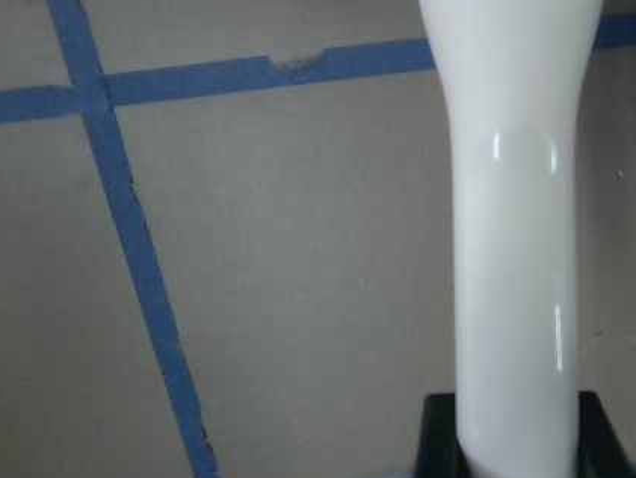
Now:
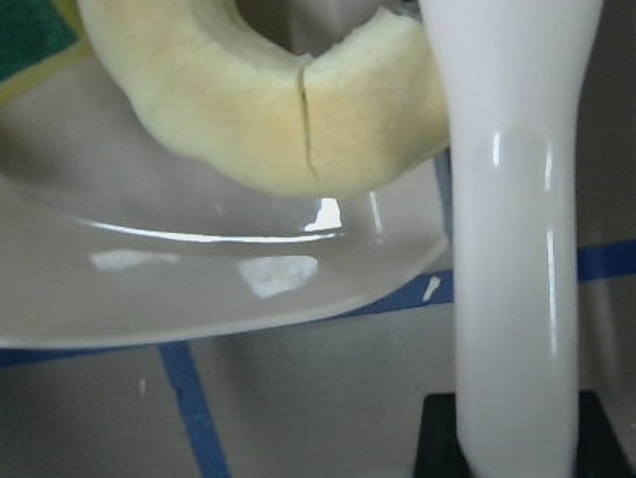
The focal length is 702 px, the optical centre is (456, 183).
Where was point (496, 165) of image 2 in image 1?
moved
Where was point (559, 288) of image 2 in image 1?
moved
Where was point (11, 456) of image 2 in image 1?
out of view
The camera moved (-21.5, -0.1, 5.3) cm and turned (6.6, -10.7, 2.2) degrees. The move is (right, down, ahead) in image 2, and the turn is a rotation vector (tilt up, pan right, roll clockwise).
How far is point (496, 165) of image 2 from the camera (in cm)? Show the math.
Match in image 1: it moved, so can't triangulate
Estimated depth ≈ 12.0 cm
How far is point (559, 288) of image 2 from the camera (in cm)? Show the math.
Match in image 1: it moved, so can't triangulate
Estimated depth ≈ 12.2 cm
